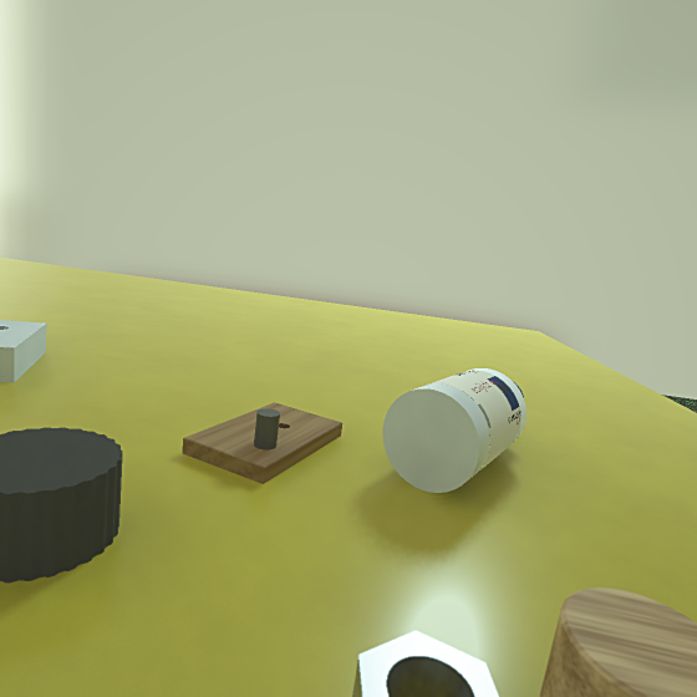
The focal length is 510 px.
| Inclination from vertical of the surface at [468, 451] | 0° |
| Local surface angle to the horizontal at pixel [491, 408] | 49° |
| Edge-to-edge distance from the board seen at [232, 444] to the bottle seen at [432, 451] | 0.039 m |
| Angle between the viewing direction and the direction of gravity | 78° |
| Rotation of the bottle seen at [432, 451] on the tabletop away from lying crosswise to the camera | 55° |
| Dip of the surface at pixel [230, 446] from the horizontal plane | 1° |
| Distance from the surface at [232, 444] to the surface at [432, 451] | 0.099 m |
